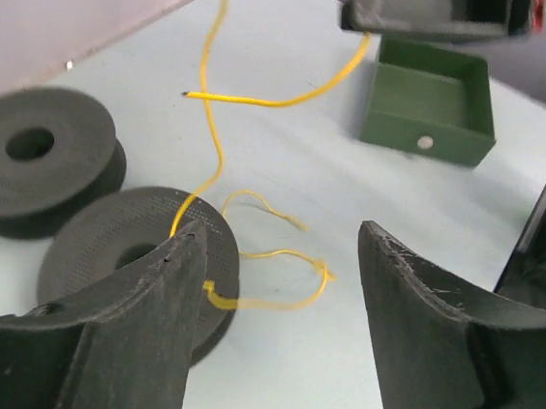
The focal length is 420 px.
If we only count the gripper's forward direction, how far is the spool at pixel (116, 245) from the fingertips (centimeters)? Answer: 14.5 cm
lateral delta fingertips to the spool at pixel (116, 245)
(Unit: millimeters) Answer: left by 178 mm
